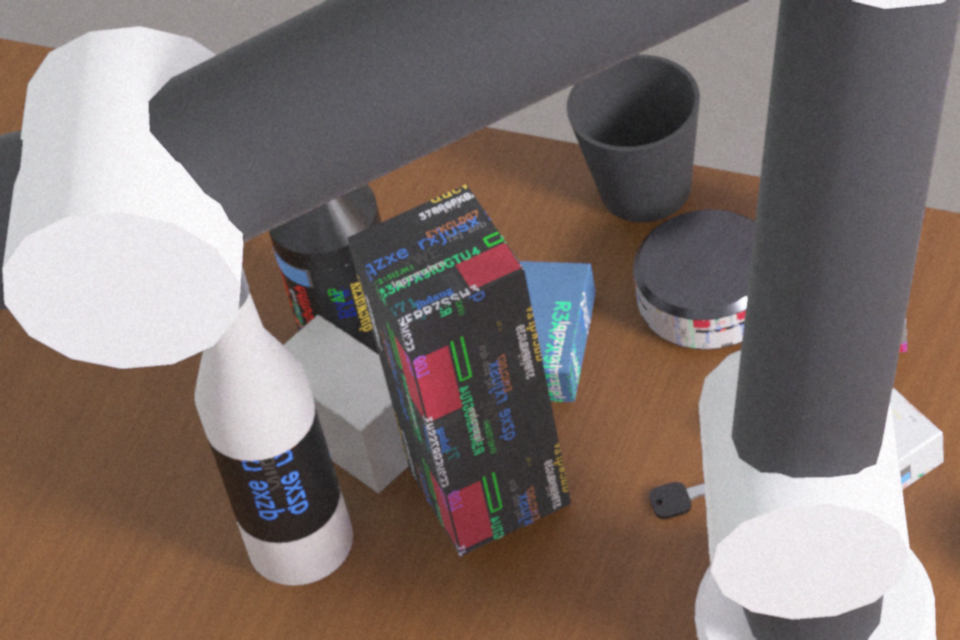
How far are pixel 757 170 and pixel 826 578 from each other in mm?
1326

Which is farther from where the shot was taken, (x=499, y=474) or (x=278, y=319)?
(x=278, y=319)

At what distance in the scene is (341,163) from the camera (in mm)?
1115

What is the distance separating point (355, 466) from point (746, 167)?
1.13 m

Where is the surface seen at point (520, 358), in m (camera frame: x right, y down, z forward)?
(0.021, 0.020, 1.480)

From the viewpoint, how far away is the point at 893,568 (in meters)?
1.36

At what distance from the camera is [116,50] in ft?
3.77

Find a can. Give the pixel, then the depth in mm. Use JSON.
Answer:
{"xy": [696, 278], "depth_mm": 1633}

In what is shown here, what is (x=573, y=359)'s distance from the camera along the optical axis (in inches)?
63.92

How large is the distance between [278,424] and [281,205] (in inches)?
14.23

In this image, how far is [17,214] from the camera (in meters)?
1.12

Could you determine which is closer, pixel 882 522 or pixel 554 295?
pixel 882 522

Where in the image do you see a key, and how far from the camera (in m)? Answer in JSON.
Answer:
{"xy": [674, 499], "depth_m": 1.573}

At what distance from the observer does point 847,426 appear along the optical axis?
1.31 meters

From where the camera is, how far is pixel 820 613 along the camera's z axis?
4.573 ft

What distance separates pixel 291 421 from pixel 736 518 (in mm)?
263

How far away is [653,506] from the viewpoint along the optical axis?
5.159 ft

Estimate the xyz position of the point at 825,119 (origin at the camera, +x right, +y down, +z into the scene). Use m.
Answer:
(0.141, -0.082, 1.159)

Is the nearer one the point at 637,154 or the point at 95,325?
the point at 95,325
